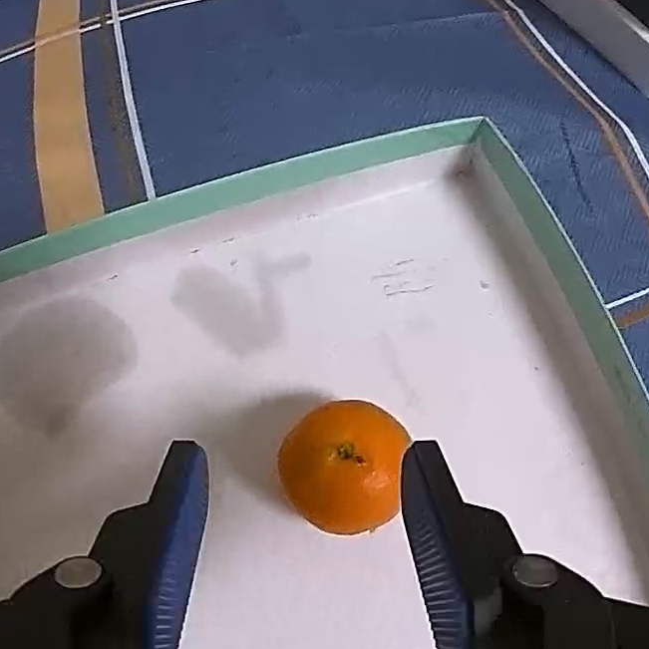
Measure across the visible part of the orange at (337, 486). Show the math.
Real size ≈ 3.8 cm
Edges: (329, 534), (352, 400)
Size in pixels = √((352 − 329)² + (534 − 400)²) = 136 px
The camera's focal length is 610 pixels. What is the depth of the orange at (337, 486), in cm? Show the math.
Depth = focal length × real size / size in pixels = 610 × 3.8 / 136 = 17.0 cm
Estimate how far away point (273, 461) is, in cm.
19.0
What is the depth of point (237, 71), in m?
0.261
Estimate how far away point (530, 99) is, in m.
0.248
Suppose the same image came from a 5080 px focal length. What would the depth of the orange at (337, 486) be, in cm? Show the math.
Depth = focal length × real size / size in pixels = 5080 × 3.8 / 136 = 141.9 cm
